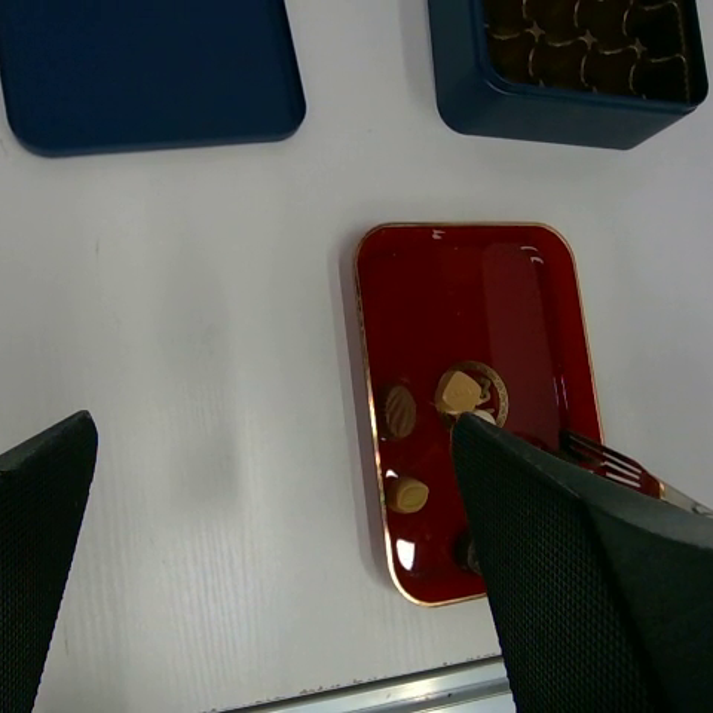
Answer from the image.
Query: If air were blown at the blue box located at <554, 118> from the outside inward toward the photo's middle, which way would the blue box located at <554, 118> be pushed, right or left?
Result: Left.
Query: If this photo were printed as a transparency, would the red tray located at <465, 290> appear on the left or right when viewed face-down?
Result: Left.
